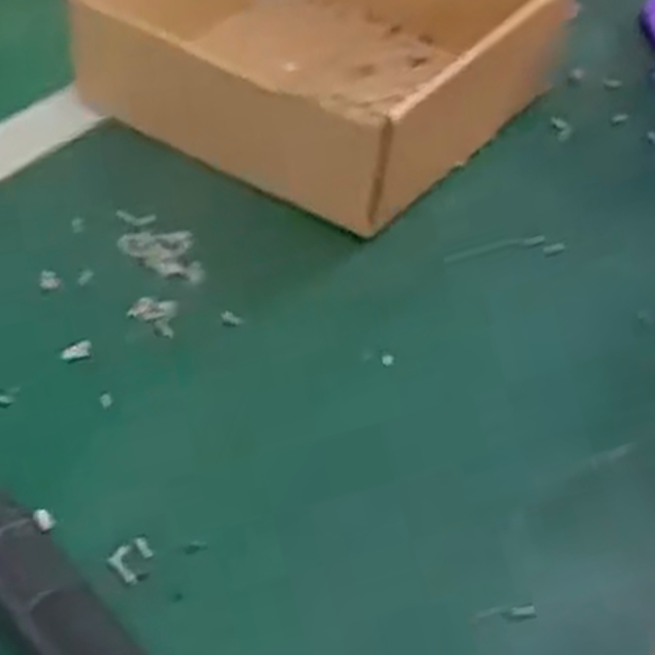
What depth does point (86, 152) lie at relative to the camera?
63.8 centimetres

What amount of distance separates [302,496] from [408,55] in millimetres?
349

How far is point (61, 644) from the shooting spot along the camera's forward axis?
390 millimetres

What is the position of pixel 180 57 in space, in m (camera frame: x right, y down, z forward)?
(-0.075, -0.137, 0.627)

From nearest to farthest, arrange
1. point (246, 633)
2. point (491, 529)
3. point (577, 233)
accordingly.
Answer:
point (246, 633) → point (491, 529) → point (577, 233)

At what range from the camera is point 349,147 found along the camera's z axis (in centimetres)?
58.6

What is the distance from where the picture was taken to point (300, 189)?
0.614 metres

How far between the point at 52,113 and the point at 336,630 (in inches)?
13.78

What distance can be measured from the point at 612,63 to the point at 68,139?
33.4 cm

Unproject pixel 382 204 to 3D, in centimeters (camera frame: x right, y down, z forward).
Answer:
(2.6, -5.9, 59.4)

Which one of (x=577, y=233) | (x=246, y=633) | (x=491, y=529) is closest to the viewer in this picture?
(x=246, y=633)

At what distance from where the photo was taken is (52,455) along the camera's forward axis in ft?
1.598

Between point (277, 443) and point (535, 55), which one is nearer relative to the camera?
point (277, 443)

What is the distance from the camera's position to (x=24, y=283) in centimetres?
56.3

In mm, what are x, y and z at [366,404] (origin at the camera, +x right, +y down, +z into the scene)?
(17, 34, 526)

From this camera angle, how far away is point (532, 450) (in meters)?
0.517

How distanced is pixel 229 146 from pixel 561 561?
0.279 meters

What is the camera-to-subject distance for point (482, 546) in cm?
48.1

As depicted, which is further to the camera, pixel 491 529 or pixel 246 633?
pixel 491 529

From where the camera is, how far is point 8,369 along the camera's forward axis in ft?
1.700

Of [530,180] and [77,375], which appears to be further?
[530,180]

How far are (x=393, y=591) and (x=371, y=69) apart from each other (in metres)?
0.366

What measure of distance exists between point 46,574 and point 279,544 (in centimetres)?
9.7
